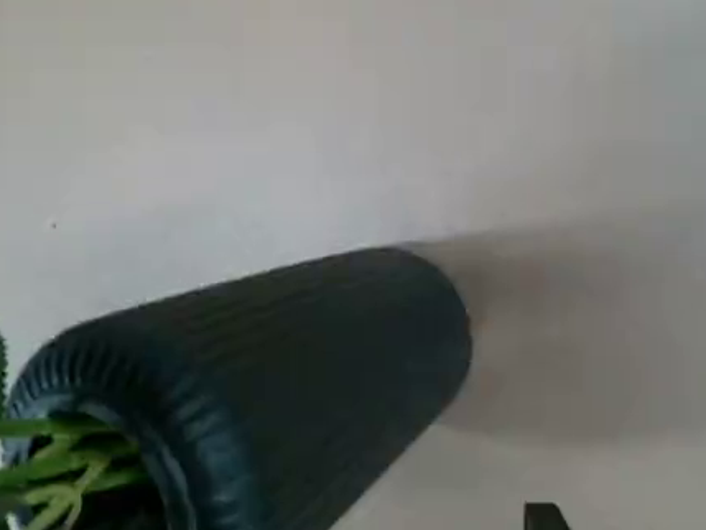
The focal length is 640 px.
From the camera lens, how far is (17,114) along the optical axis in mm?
455

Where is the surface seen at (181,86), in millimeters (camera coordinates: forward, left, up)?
(385, 101, 106)

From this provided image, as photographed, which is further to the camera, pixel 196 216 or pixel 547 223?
pixel 196 216

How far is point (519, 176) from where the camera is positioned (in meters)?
0.30

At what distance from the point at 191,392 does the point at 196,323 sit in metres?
0.03

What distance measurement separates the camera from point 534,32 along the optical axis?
0.29 meters

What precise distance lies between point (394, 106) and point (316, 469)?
205 millimetres

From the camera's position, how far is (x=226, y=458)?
151mm

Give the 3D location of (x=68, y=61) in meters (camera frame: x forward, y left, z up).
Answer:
(0.425, 0.185, 0.132)

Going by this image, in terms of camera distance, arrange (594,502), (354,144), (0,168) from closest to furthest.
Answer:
1. (594,502)
2. (354,144)
3. (0,168)

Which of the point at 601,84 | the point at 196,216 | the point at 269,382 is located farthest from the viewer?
the point at 196,216

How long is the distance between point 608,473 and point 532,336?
74mm

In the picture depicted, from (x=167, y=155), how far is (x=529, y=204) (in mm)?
223

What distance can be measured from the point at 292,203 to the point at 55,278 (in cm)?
21.0

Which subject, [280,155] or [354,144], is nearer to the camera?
[354,144]

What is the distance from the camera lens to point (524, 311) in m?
0.31

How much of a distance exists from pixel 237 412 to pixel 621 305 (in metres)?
0.20

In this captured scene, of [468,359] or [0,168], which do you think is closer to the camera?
[468,359]

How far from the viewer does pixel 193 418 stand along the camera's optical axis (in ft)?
0.50

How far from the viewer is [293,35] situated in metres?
0.35

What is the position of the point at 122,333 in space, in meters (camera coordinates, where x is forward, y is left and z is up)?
(0.165, 0.059, -0.018)

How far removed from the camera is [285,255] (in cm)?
36.7

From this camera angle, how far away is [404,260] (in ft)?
1.01
